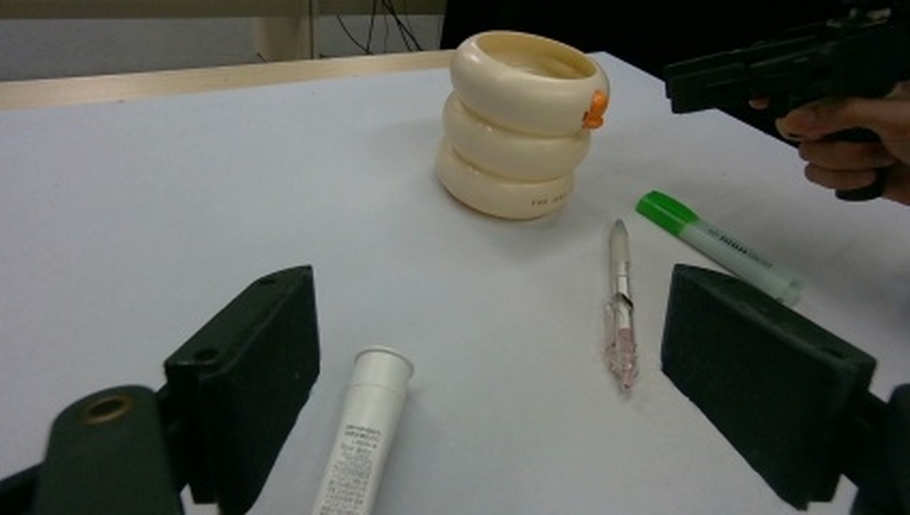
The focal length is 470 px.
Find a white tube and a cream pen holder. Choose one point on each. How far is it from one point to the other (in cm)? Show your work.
White tube: at (383, 370), depth ≈ 19.0 cm
Cream pen holder: at (529, 99), depth ≈ 26.0 cm
Offset across the image ≈ 15.2 cm
Depth offset = 26.0 − 19.0 = 7.0 cm
Distance = √(offset across the image² + depth offset²) = √(15.2² + 7.0²) = 16.7 cm
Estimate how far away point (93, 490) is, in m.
0.047
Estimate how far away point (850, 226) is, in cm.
40.7
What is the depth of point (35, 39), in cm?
186.2
